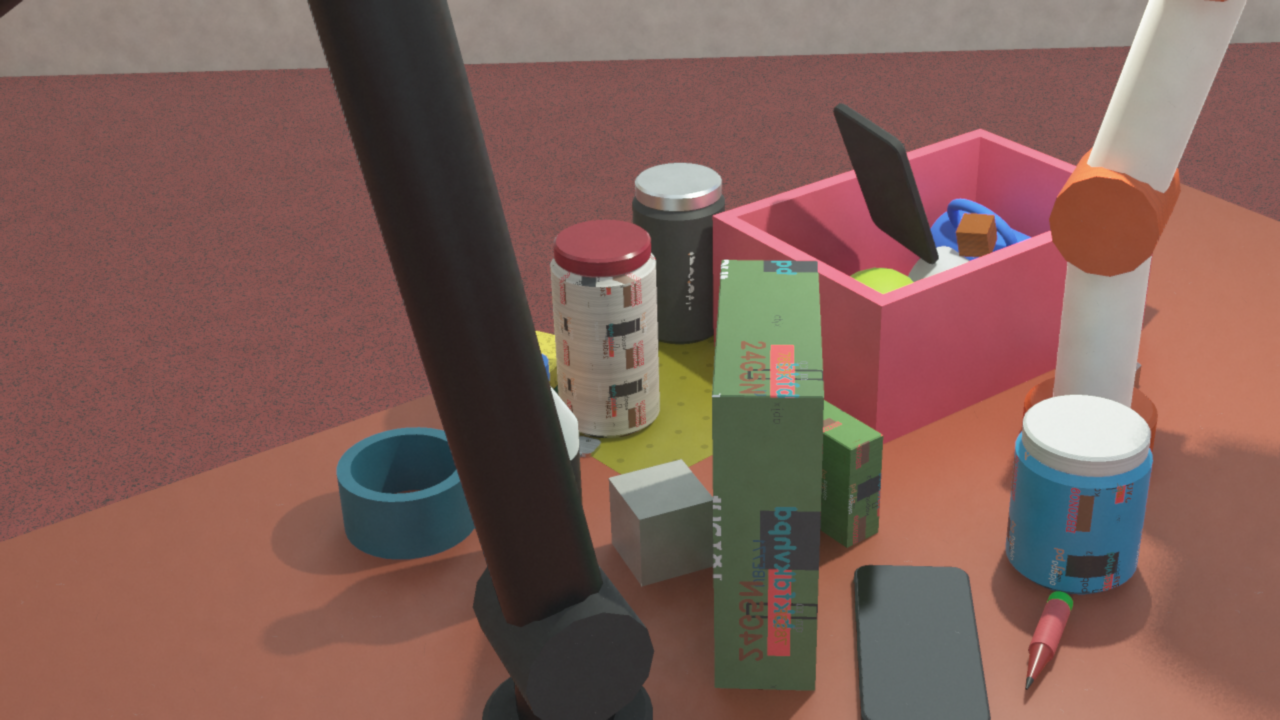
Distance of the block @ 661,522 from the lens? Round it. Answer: Depth: 3 feet.
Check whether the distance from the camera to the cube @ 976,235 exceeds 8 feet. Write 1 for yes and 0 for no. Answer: 0
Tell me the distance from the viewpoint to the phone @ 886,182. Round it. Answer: I'd say 4 feet.
